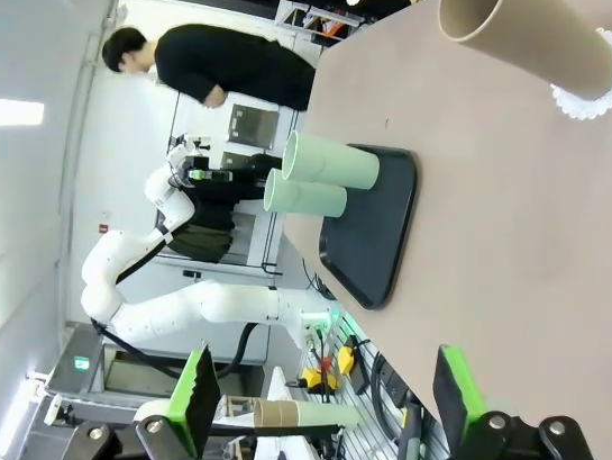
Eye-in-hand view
In this picture, how far from the camera is the surface at (85, 357)?
4.29 metres
Is the surface at (283, 16) nearer to the camera than the surface at (432, 289), or the other way round?
The surface at (432, 289)
In this picture, how far from the camera is the surface at (56, 201)?
3.69 metres
how far away is the surface at (265, 305) from the surface at (162, 32)
3.92 metres
Between the surface at (162, 32) and the surface at (37, 388), which is further from where the shot was taken?
The surface at (162, 32)
What's the range from the camera to the surface at (265, 305)?
1.13 metres
